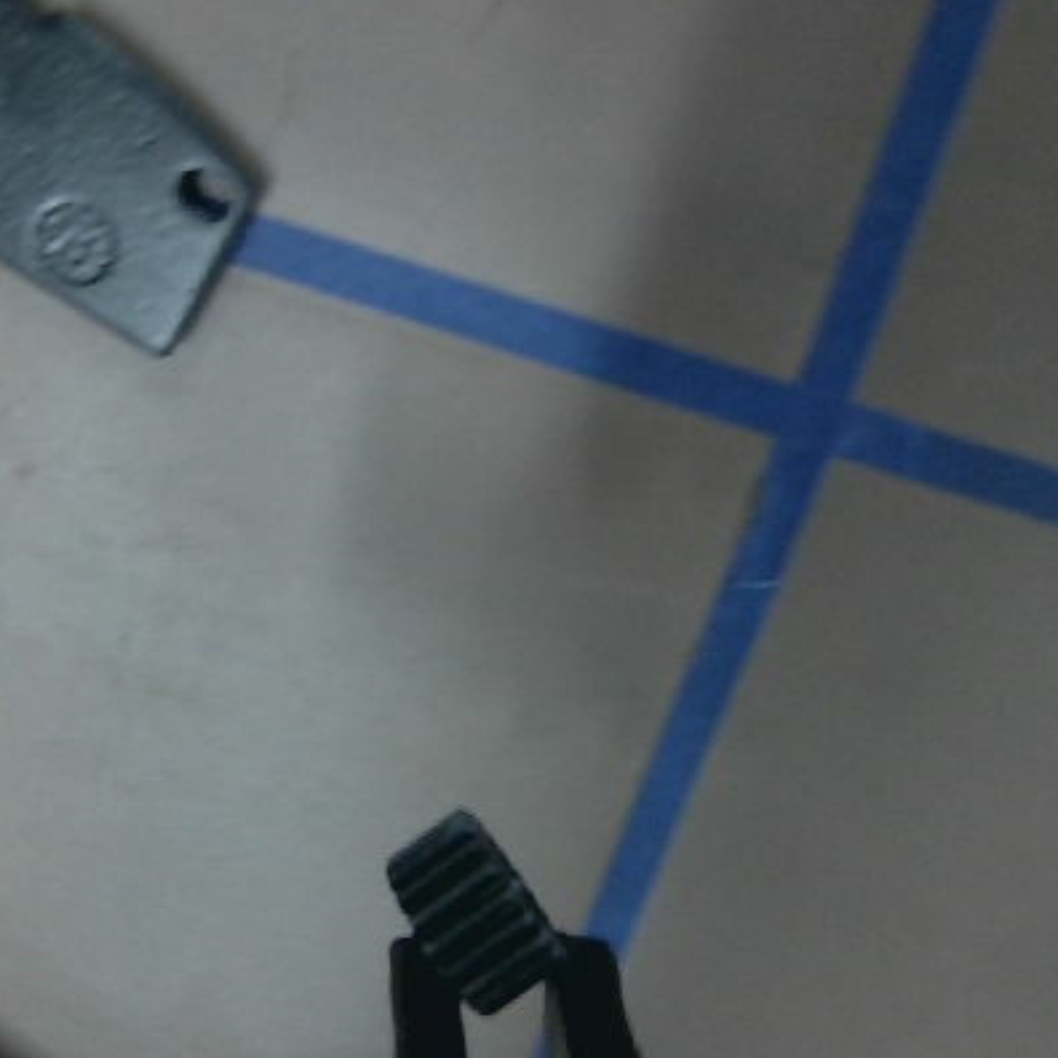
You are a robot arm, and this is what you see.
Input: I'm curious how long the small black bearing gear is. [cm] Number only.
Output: 2.3
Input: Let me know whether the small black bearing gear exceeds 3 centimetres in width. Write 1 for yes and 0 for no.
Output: 0
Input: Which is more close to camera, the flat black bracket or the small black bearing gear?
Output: small black bearing gear
